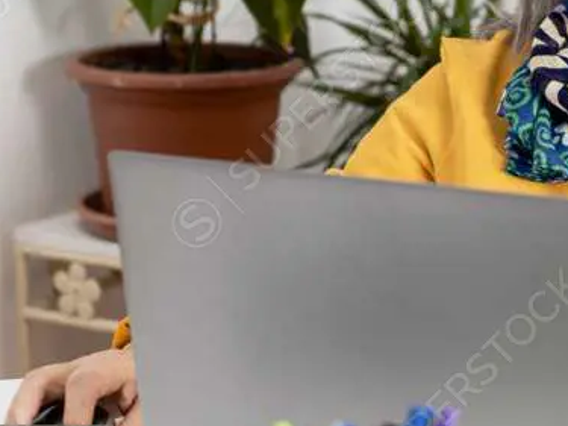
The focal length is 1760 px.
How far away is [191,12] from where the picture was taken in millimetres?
3130

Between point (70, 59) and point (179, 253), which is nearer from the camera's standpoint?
point (179, 253)

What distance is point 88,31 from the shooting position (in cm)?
316

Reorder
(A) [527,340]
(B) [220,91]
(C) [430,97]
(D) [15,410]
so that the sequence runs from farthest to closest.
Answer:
(B) [220,91] > (C) [430,97] > (D) [15,410] > (A) [527,340]

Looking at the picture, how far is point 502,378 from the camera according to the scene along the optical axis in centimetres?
116

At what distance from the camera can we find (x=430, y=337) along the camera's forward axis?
1.18 metres

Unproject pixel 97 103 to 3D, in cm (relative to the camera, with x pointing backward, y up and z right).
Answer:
(-295, 18, -31)

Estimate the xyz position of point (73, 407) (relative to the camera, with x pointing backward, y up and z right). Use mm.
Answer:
(-1497, -161, -174)

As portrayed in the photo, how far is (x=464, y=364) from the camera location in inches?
45.8

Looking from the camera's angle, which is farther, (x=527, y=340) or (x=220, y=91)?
(x=220, y=91)

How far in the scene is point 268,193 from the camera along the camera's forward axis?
3.85 feet

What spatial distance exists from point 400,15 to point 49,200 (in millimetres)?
712

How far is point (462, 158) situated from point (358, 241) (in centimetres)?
78

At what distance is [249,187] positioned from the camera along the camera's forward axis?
1174 mm

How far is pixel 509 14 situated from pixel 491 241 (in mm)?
1013

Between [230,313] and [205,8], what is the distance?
1816 mm

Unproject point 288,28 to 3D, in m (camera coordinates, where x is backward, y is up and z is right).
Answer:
(-2.90, 0.30, 0.01)

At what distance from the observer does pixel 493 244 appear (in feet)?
3.69

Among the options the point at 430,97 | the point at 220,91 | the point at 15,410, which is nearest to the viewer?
the point at 15,410

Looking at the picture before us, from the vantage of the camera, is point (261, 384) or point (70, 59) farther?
point (70, 59)

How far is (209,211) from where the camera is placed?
1.21m

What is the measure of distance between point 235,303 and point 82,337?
6.50ft

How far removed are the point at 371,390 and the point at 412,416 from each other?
0.22 metres
